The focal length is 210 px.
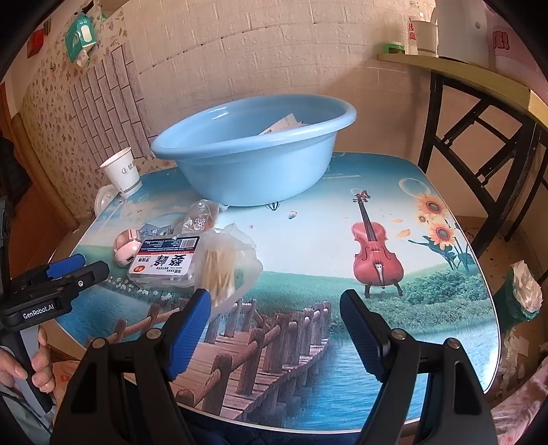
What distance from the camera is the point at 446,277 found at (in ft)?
0.46

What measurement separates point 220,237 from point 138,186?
0.31 metres

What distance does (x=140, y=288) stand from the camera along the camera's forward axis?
0.18 m

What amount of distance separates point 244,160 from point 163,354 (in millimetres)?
154

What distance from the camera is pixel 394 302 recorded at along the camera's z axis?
0.14 metres

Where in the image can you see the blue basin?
(253, 151)

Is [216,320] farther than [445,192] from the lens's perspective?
No

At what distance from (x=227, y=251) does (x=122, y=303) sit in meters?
0.14

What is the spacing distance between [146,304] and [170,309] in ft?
0.10

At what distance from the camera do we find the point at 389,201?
22.2 cm

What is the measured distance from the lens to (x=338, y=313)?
142mm

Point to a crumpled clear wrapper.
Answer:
(200, 219)

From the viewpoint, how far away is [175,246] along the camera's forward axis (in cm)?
17.8

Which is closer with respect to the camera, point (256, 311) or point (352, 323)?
point (352, 323)

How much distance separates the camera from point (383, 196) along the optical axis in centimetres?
22.9

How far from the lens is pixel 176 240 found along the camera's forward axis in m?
0.18

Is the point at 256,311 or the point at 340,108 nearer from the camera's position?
the point at 256,311

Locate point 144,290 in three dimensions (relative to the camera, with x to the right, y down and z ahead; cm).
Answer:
(-13.1, 5.5, 17.6)

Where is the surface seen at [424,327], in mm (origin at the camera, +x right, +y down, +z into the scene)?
(113, 70, 117)

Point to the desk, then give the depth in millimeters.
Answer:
(308, 240), 196 millimeters
